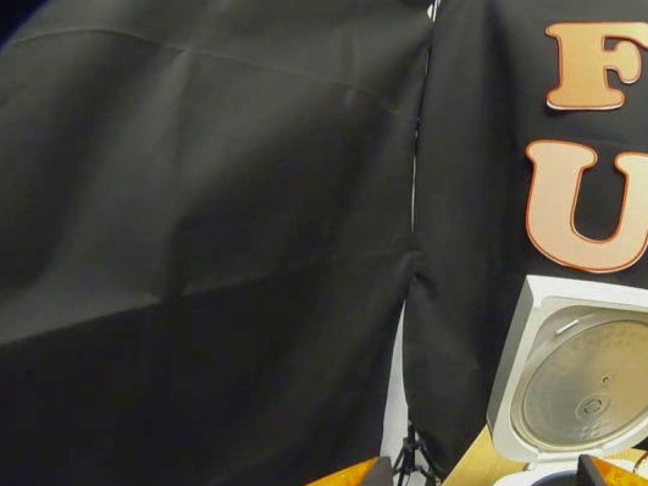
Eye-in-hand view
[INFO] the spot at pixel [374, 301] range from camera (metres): 0.876
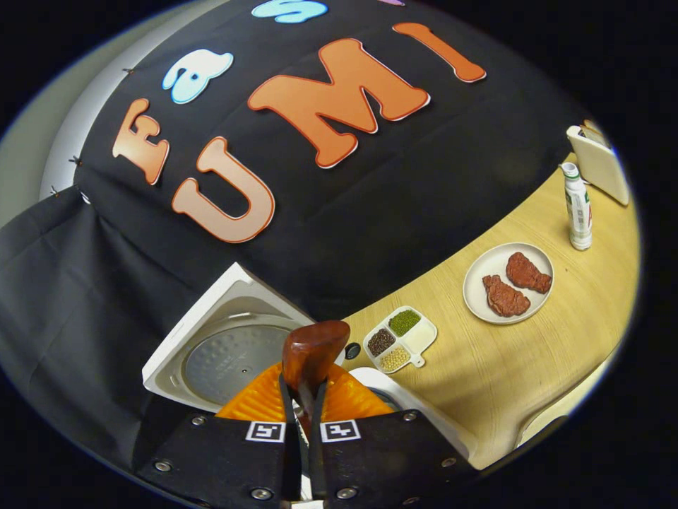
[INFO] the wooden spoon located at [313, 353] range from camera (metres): 0.088
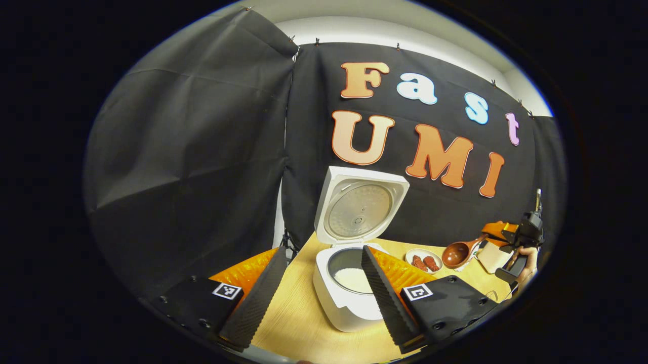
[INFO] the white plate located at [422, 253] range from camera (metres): 0.615
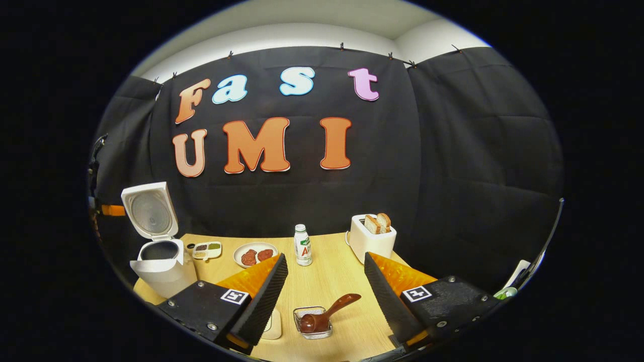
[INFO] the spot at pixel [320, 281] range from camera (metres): 0.439
